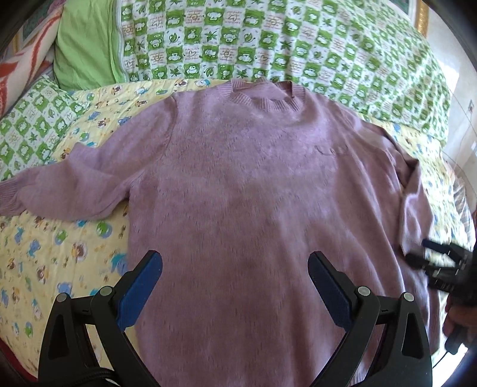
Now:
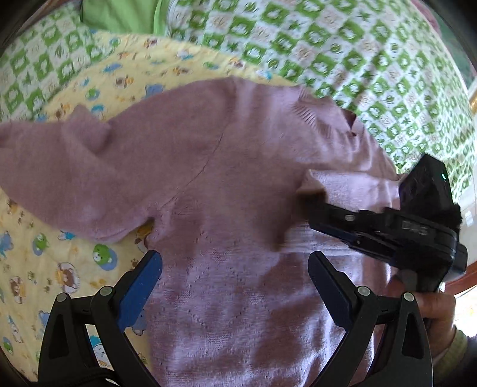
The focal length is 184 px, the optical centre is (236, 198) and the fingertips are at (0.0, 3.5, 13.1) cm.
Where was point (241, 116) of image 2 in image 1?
[184, 117]
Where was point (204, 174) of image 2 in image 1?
[162, 160]
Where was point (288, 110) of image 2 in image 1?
[223, 101]
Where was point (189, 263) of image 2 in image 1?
[154, 215]
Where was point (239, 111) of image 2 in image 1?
[182, 114]
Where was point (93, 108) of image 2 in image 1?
[87, 144]
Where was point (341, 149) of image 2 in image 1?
[279, 112]
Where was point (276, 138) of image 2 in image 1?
[214, 122]
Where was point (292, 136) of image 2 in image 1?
[229, 117]
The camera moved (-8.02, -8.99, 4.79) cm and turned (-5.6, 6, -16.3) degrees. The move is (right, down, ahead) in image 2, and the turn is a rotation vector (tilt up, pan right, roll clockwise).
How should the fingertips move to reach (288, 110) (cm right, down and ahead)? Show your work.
In image 1: (223, 101)
Lens distortion: noticeable, but triangulation still works here
Corrected for the turn = (223, 101) rotated by (5.6, -6, 16.3) degrees = (235, 74)
Shift in x = 235 − 288 = -53 px
Pixels from centre = 235 − 236 = -1 px
Depth = (focal length × move right − pixels from centre × move ahead) / shift = (184 × (-8.02) − (-1) × 4.79) / (-53) = (-1475.68 − (-4.79)) / (-53) = -1470.89 / (-53) = 27.8 cm
Right of the camera ≈ 8.9 cm
Down from the camera ≈ -15.0 cm
Offset = (right, down, depth) − fingertips = (8.9, -15.0, 27.8) − (0.0, 3.5, 13.1) = (8.9, -18.5, 14.7) cm
Would closing now pinch that exact spot? no
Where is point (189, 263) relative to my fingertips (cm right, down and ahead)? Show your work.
In image 1: (154, 215)
Lens distortion: small
Corrected for the turn = (154, 215) rotated by (5.6, -6, 16.3) degrees = (131, 170)
Shift in y = 170 − 263 = -93 px
Pixels from centre = 170 − 198 = -28 px
Depth = (focal length × move down − pixels from centre × move ahead) / shift = (184 × (-8.99) − (-28) × 4.79) / (-93) = (-1654.16 − (-134.12)) / (-93) = -1520.04 / (-93) = 16.3 cm
Right of the camera ≈ -4.5 cm
Down from the camera ≈ 6.2 cm
Offset = (right, down, depth) − fingertips = (-4.5, 6.2, 16.3) − (0.0, 3.5, 13.1) = (-4.5, 2.7, 3.2) cm
Would closing now pinch that exact spot? no
